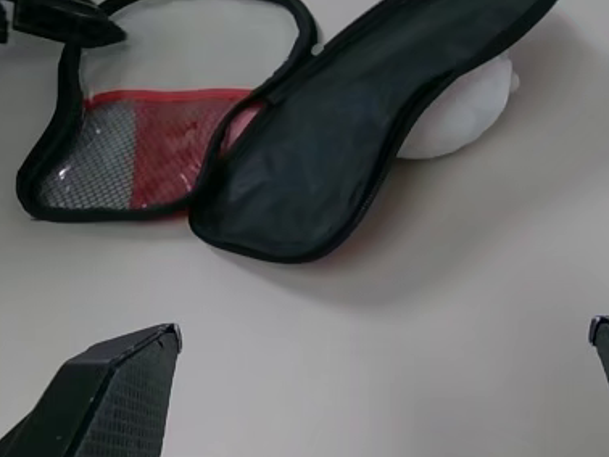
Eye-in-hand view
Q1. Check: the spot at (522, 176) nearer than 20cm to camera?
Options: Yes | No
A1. No

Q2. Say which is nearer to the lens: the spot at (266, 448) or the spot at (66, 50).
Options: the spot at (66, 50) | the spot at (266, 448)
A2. the spot at (266, 448)

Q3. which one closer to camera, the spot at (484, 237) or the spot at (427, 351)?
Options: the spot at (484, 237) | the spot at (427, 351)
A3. the spot at (427, 351)

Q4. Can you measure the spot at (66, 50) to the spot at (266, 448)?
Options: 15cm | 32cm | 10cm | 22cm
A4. 32cm

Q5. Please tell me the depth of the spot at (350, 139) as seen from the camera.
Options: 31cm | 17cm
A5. 31cm

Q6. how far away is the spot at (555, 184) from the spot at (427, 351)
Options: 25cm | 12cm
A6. 12cm

